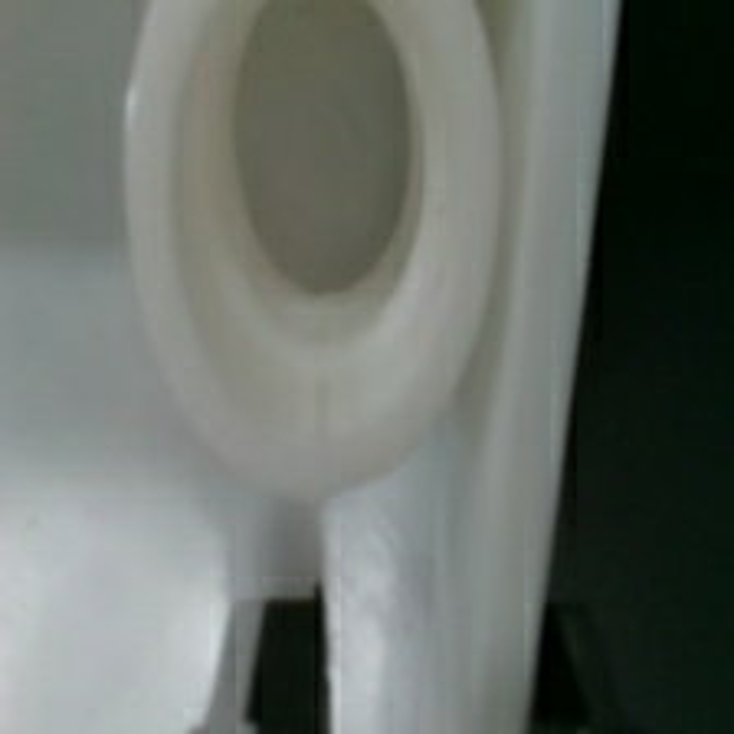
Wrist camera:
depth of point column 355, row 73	7.4 centimeters.
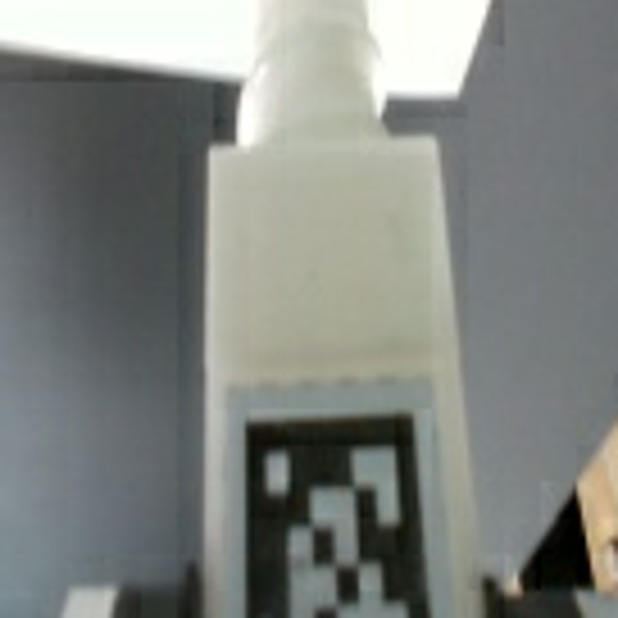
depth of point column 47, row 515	35.2 centimeters.
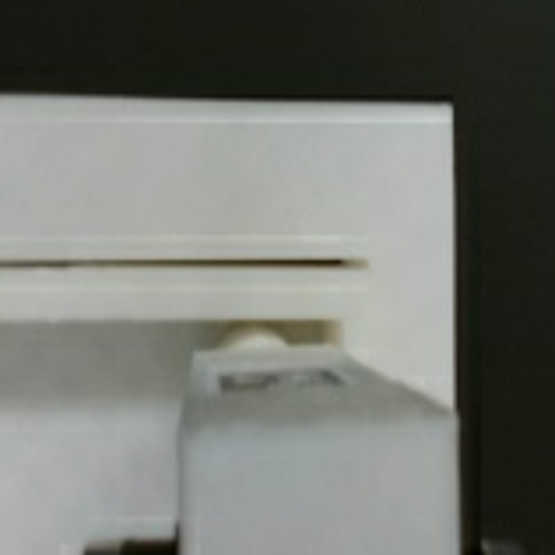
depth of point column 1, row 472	14.7 centimeters.
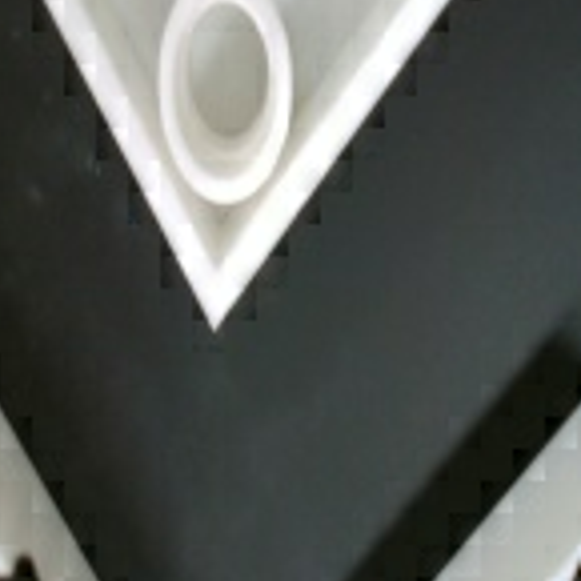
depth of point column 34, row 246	18.0 centimeters.
